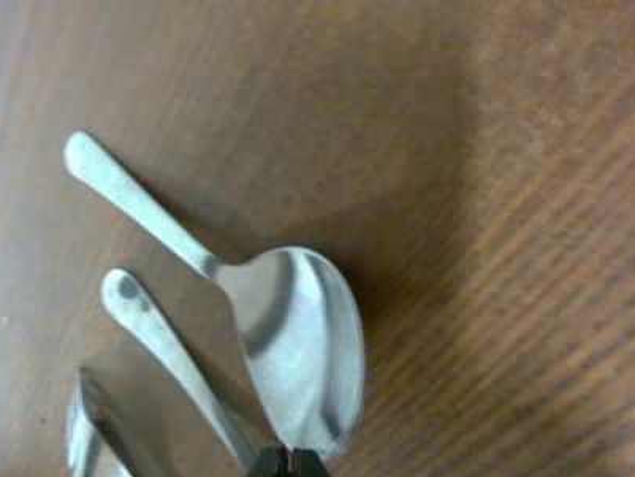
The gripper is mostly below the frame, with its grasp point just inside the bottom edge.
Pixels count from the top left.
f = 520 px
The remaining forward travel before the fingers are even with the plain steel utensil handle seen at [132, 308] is 9.8 centimeters.
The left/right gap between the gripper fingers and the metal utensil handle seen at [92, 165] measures 8.0 centimeters left.
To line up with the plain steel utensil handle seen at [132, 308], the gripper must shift left.
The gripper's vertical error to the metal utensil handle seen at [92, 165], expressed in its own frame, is 2.7 centimeters up.
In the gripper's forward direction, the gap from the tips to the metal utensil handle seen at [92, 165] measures 14.2 centimeters.
